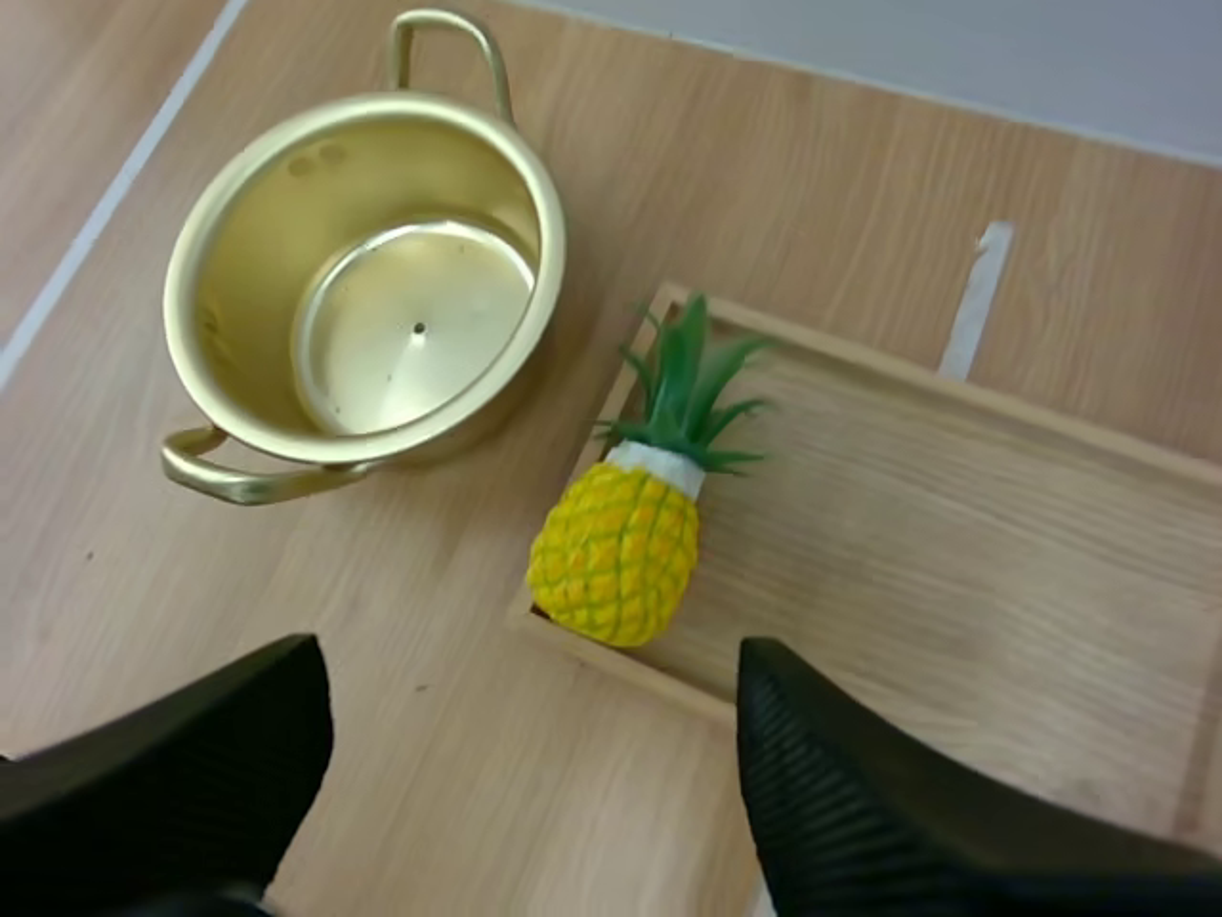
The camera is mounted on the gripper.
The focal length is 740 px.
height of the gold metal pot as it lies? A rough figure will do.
91 mm
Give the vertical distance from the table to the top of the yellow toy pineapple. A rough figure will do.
71 mm
